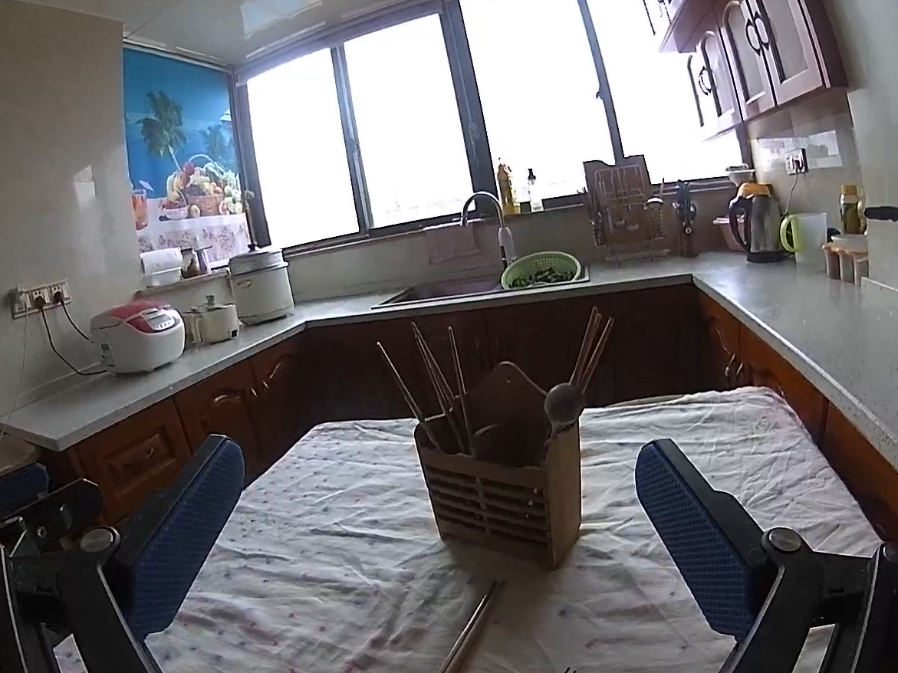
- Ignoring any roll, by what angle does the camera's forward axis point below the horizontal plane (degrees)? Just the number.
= 15
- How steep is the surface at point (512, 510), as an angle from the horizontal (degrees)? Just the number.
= 90
